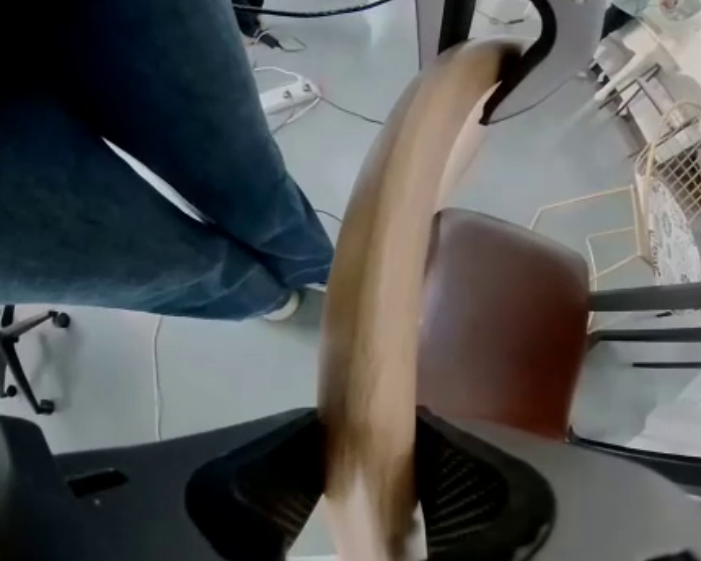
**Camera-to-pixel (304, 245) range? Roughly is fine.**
491 millimeters

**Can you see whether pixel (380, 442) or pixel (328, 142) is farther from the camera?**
pixel (328, 142)

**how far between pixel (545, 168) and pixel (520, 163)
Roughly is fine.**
159 millimeters

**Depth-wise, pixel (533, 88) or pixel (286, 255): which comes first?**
pixel (533, 88)

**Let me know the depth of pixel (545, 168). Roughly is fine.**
902 millimeters

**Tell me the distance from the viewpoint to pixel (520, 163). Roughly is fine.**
892 millimeters

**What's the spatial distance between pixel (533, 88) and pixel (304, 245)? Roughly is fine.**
443 millimeters

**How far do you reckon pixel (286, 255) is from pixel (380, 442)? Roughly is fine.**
442 millimeters

